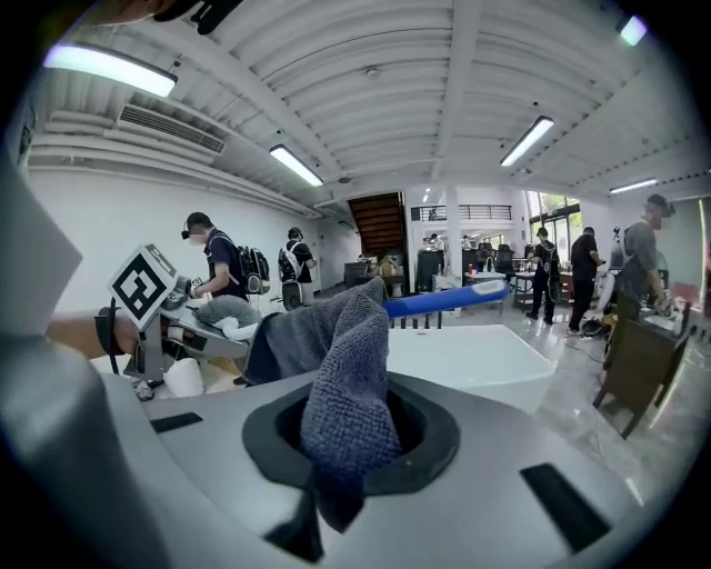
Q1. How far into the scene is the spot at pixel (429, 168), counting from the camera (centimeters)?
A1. 278.0 cm

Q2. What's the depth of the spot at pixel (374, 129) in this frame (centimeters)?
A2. 176.5 cm

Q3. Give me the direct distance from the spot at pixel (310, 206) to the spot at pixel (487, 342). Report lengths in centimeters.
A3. 417.8 cm

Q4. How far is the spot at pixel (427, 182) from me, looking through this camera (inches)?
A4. 118.7 in

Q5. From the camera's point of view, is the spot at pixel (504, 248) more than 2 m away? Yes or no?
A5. yes

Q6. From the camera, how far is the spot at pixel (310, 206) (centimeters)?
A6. 378.0 cm

